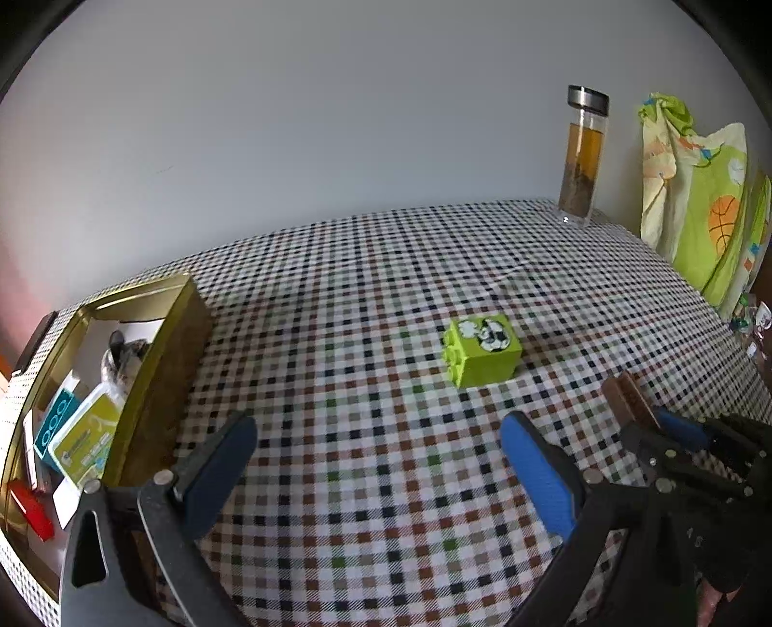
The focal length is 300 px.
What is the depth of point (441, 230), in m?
0.334
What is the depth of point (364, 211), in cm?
38.3
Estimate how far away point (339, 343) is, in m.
0.215
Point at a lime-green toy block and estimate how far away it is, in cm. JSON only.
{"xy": [481, 353], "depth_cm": 15.9}
